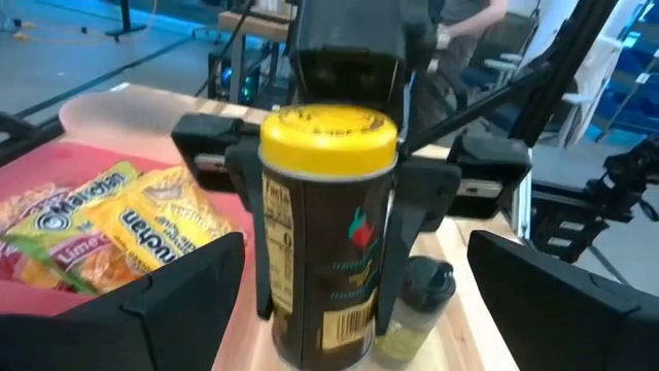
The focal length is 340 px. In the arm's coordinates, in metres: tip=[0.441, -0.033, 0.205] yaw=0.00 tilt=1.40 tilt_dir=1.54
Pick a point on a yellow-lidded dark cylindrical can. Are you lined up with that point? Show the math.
Yellow-lidded dark cylindrical can: at (327, 232)
Spot straight below the gripper: (334, 337)
Offset right in the picture: about -0.011 m
Offset up in the picture: about 0.007 m
Picture right, in the arm's axes = (cos(yaw), sin(yaw)) = (cos(0.00), sin(0.00)) = (1.000, 0.000)
Picture up, in the arm's axes = (-sin(yaw), cos(yaw)) = (0.000, 1.000)
Move = offset right * picture right + offset up * picture up = -0.011 * (1.000, 0.000) + 0.007 * (0.000, 1.000) = (-0.011, 0.007) m
New position = tip + move = (0.441, -0.033) + (-0.011, 0.007) = (0.430, -0.026) m
Length of the move = sqrt((-0.011)^2 + 0.007^2) = 0.013 m
Lined up (within 0.02 m)? 0.013 < 0.02, so yes
